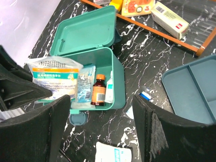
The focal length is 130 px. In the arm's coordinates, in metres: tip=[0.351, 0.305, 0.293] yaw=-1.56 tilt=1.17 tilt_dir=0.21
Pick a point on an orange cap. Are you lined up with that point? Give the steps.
Orange cap: at (100, 77)
Spot straight below the gripper: (141, 109)
Offset right in the image ≈ -0.115 m
Offset up in the image ≈ 0.101 m
Image right, in the arm's axes = (cos(yaw), sin(yaw)) = (cos(-1.56), sin(-1.56)) = (0.011, -1.000)
Image up, in the arm's axes = (-sin(yaw), cos(yaw)) = (1.000, 0.011)
Move = offset right × image right + offset up × image up = -0.115 × (0.011, -1.000) + 0.101 × (1.000, 0.011) = (0.100, 0.116) m
New position = tip + move = (0.351, 0.305) + (0.100, 0.116) = (0.451, 0.421) m
Length of the move = √(0.100² + 0.116²) = 0.153 m
Lined up (within 0.02 m)? 0.153 ≥ 0.02, so no
